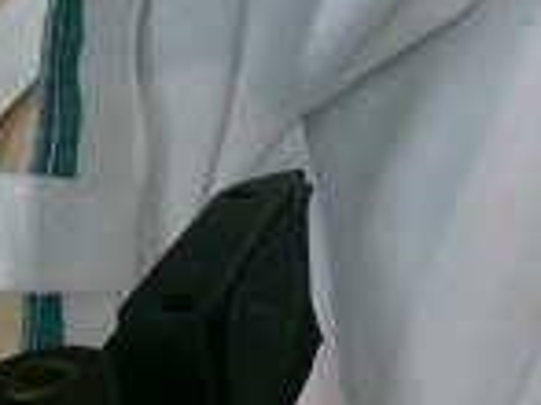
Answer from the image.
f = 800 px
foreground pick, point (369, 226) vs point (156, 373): point (156, 373)
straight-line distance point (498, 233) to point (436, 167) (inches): 1.1
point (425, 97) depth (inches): 9.4
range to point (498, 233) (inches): 8.8
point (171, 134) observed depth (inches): 8.6
